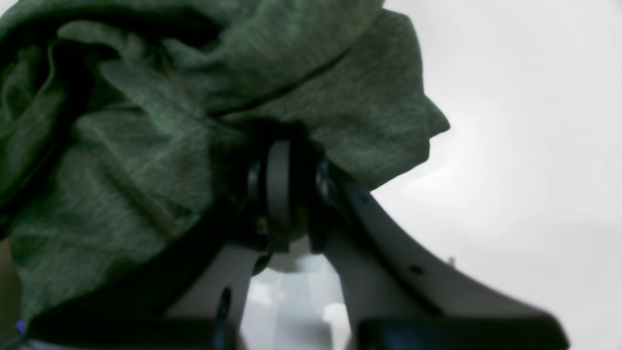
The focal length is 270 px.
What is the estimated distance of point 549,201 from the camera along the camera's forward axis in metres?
0.132

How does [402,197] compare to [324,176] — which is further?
[402,197]

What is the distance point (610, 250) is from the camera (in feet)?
0.430

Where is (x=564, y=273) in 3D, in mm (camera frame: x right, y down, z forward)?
(131, 51, 135)

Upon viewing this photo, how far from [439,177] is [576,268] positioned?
0.084 metres

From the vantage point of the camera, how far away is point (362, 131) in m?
0.116

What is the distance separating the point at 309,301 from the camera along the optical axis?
6.05 inches

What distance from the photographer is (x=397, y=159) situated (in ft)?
0.388

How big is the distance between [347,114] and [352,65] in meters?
0.020

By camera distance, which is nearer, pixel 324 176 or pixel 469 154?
pixel 324 176

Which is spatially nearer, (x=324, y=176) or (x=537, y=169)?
(x=324, y=176)

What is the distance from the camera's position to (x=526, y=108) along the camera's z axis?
128 mm

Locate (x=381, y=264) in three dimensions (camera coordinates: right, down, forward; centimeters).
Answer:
(1.6, 2.1, 6.2)

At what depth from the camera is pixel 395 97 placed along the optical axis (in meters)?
0.112

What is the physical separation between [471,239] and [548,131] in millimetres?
64

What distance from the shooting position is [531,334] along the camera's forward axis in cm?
3.9

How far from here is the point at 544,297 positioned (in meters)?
0.138

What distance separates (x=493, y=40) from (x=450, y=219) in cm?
8.9

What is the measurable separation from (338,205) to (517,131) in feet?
0.354

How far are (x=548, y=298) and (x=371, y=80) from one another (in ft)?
0.480

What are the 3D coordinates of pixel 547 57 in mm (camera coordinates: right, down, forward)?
(112, -55, 124)
